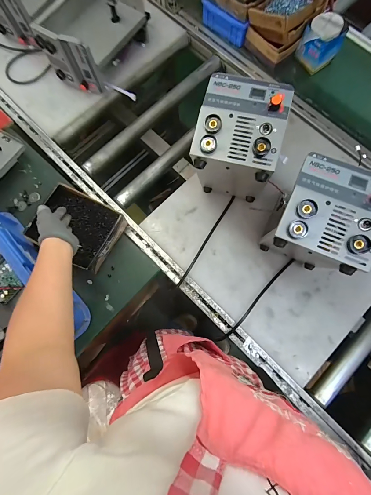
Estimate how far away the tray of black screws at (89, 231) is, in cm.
66.7
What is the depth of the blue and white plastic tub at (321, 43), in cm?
77.8
